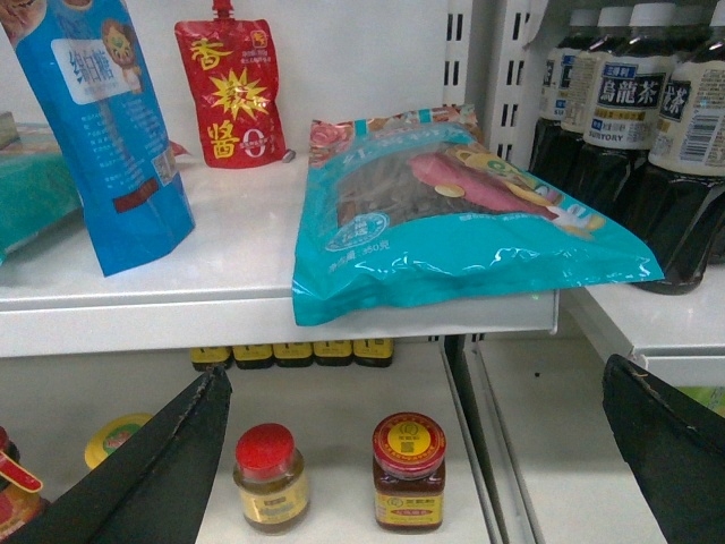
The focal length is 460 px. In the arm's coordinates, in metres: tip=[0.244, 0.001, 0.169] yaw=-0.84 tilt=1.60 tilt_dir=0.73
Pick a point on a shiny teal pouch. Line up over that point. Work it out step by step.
Shiny teal pouch: at (453, 221)
Where the gripper would land: below the image
Offset right in the image ≈ 0.041 m
Offset up in the image ≈ 0.176 m
Image right, in the arm's axes = (cos(yaw), sin(yaw)) = (cos(-0.84), sin(-0.84)) = (0.667, -0.745)
Image up, in the arm's axes = (-sin(yaw), cos(yaw)) = (0.745, 0.667)
Move = offset right × image right + offset up × image up = 0.041 × (0.667, -0.745) + 0.176 × (0.745, 0.667) = (0.158, 0.087) m
Goal = tip + move = (0.244, 0.001) + (0.158, 0.087) = (0.402, 0.088) m
Distance to move = √(0.158² + 0.087²) = 0.180 m
Lined up before the move (within 0.02 m)? 0.180 ≥ 0.02, so no
